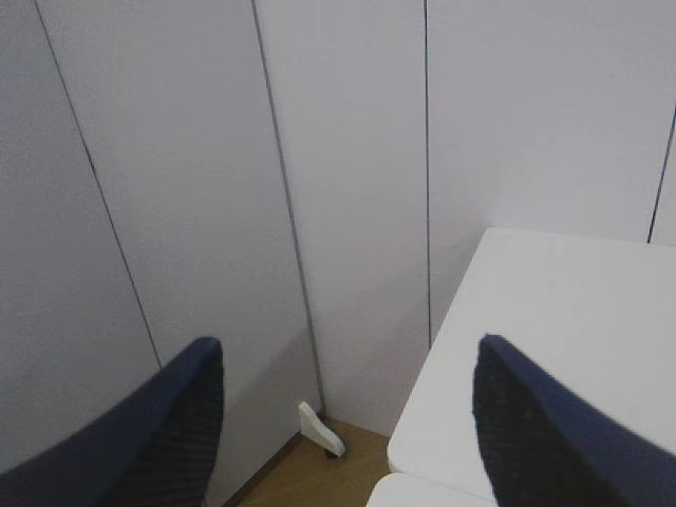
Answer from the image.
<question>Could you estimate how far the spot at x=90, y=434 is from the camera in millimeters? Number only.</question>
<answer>79</answer>
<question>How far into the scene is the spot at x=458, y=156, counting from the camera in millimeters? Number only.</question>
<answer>1012</answer>
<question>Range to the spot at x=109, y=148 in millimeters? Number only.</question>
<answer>857</answer>
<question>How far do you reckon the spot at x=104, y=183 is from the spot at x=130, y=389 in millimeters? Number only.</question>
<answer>381</answer>
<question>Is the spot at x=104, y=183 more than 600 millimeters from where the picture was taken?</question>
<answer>Yes.</answer>
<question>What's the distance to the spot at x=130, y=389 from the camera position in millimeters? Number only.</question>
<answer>961</answer>
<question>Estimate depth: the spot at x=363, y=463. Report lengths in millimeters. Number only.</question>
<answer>1399</answer>
